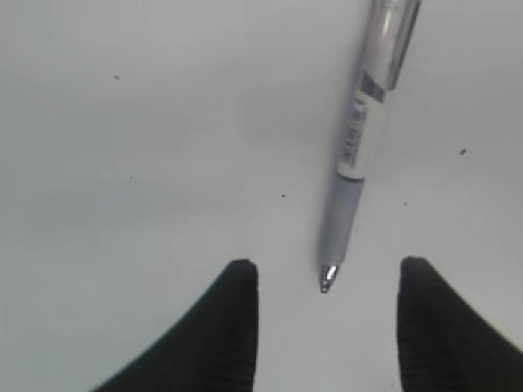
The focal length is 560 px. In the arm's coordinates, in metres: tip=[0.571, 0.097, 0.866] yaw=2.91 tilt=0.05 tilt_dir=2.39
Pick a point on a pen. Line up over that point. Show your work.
Pen: pixel (369, 120)
Spot straight below the gripper: (315, 134)
Error right in the picture ≈ 0.020 m
Error up in the picture ≈ 0.009 m
Picture right, in the arm's axes = (cos(yaw), sin(yaw)) = (cos(2.91), sin(2.91)) = (-0.973, 0.230)
Picture up, in the arm's axes = (-sin(yaw), cos(yaw)) = (-0.230, -0.973)
Move = error right · picture right + error up · picture up = 0.020 · (-0.973, 0.230) + 0.009 · (-0.230, -0.973) = (-0.022, -0.004) m
Target = tip + move = (0.571, 0.097) + (-0.022, -0.004) = (0.549, 0.093) m
Distance to move = √((-0.022)² + (-0.004)²) = 0.022 m
Lined up before the move (within 0.02 m)? 0.022 ≥ 0.02, so no
